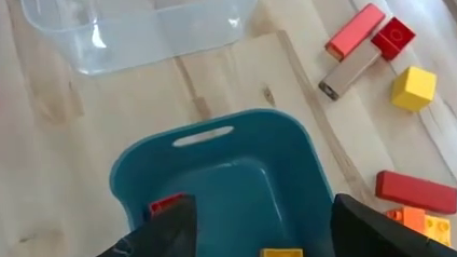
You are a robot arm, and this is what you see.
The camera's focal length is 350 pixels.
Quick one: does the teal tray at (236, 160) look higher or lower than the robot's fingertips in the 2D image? The teal tray at (236, 160) is higher in the 2D image.
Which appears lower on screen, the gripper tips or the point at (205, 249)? The point at (205, 249) is lower in the shot.
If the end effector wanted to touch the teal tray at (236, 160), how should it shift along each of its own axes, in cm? Move the gripper 1.2cm left, 6.3cm down and 20.4cm forward.
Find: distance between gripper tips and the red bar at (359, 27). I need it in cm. About 32.7cm from the red bar at (359, 27).
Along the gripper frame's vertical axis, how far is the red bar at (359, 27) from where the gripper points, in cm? The TCP, moving up or down in the tool frame to center on the red bar at (359, 27), needs to go 5.0cm up.
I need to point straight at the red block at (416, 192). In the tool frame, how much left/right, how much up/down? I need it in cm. Move 15.6cm right and 9.3cm down.
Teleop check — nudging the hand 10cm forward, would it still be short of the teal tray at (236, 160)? yes
